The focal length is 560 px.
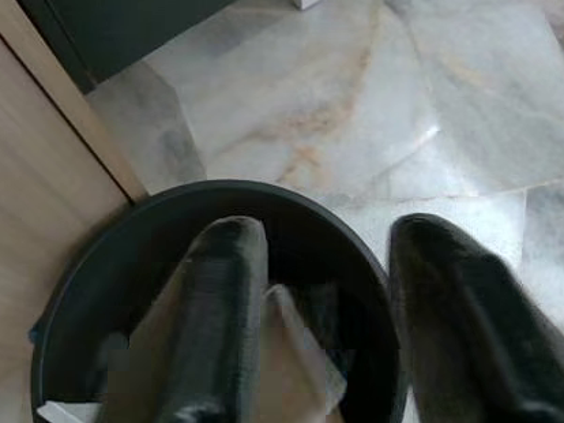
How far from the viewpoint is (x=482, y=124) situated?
0.81 metres

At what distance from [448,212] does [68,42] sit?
0.53 metres

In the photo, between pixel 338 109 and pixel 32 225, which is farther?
pixel 338 109

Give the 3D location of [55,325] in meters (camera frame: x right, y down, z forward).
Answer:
(-0.179, 0.090, 0.438)

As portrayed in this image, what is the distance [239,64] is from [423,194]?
0.35 m

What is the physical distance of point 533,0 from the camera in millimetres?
892

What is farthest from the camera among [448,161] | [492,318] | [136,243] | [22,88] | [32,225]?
[448,161]

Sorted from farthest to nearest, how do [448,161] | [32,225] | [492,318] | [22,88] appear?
[448,161] > [32,225] > [22,88] > [492,318]

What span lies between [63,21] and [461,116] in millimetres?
572

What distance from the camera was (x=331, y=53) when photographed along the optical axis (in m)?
0.86

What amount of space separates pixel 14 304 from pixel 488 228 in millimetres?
586

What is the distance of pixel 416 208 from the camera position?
76.8cm

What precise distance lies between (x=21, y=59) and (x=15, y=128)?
53 millimetres

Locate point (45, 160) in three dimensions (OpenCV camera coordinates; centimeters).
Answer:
(-15.9, -3.5, 37.0)

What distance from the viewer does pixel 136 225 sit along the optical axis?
1.578 ft

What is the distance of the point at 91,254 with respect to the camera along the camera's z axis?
0.46 meters

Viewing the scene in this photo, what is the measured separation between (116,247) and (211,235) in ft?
1.36

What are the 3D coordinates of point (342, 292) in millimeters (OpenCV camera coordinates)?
(56, 75, 513)

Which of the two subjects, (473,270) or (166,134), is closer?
(473,270)

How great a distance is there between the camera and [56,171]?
0.39 metres

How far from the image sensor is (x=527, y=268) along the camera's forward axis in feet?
2.39

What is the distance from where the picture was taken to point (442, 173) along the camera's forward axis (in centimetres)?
78.6
